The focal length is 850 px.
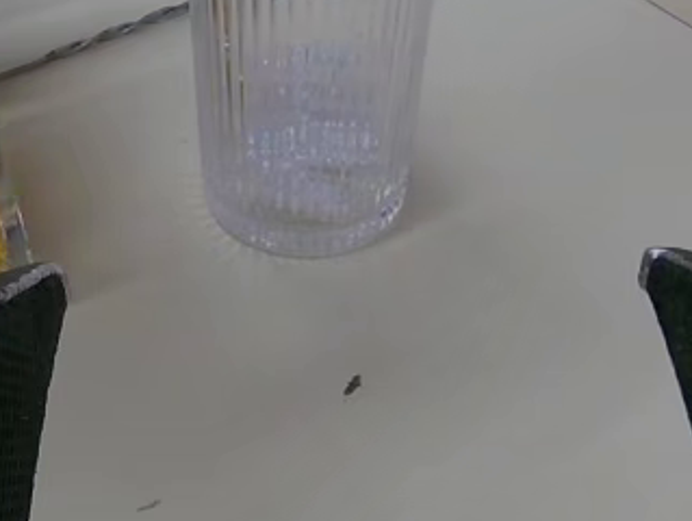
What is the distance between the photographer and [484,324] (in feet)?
0.804

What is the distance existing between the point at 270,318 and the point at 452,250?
2.43 inches

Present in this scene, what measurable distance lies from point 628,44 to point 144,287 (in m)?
0.225

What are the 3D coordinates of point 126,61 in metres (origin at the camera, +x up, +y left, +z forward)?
(0.078, 0.086, 0.325)

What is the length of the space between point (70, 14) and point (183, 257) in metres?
0.152

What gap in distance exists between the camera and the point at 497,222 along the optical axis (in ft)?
0.900

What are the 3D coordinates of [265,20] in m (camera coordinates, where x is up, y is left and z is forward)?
(0.061, 0.021, 0.212)

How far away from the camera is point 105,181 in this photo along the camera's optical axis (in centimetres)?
27.8

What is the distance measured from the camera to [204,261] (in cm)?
25.7

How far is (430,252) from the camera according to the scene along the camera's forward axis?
264 millimetres

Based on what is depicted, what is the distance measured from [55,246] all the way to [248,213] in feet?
0.199

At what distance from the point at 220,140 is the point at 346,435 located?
93 mm

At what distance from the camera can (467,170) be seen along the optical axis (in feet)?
0.955

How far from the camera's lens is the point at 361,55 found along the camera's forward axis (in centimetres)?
22.6

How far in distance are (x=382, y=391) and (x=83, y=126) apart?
0.149 metres

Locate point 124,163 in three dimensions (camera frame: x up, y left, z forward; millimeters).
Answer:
(33, 76, 285)

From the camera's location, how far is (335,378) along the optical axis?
0.229m

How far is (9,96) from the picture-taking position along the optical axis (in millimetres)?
304
